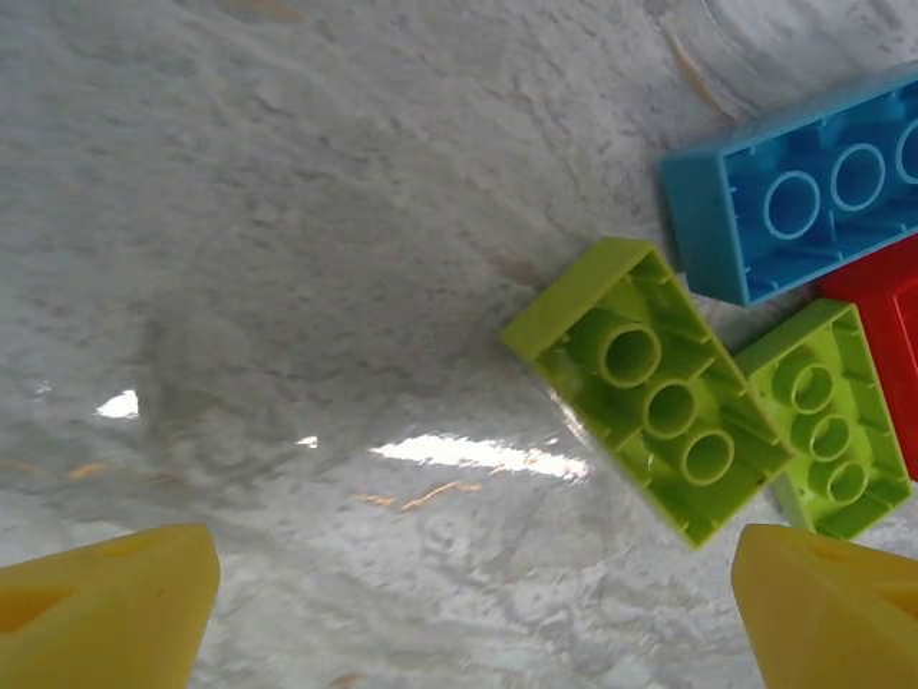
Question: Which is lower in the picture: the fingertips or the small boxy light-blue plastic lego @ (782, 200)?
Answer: The fingertips

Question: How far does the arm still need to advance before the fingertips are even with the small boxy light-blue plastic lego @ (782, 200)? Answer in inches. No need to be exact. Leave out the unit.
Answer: 2

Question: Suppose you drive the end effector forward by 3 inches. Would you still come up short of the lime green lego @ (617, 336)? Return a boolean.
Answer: False

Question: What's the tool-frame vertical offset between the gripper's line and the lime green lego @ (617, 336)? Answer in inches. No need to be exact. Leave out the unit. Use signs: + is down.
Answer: -1

